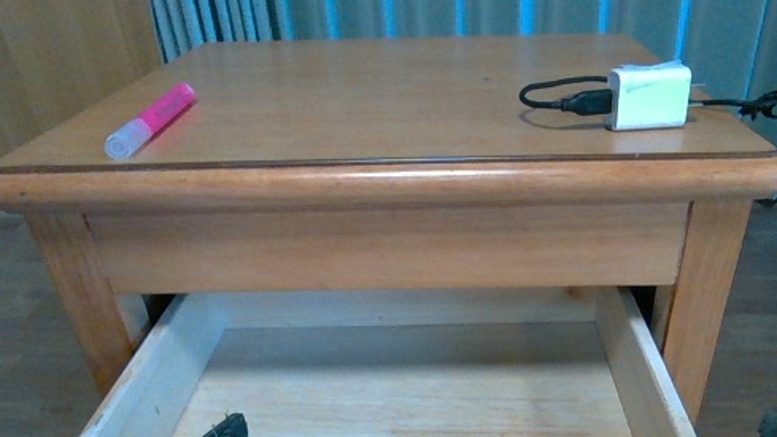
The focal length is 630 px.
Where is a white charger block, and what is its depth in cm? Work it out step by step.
Position in the image: (649, 94)
Edge pixels: (649, 65), (649, 127)
Size in pixels = 127 - 65 = 62 px
Physical size ≈ 3.9 cm
Depth = focal length · physical size / size in pixels = 630 · 3.9 / 62 = 39.6 cm
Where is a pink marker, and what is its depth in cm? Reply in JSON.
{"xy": [154, 118], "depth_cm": 42.7}
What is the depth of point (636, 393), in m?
0.441
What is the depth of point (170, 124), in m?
0.451
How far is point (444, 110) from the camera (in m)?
0.468
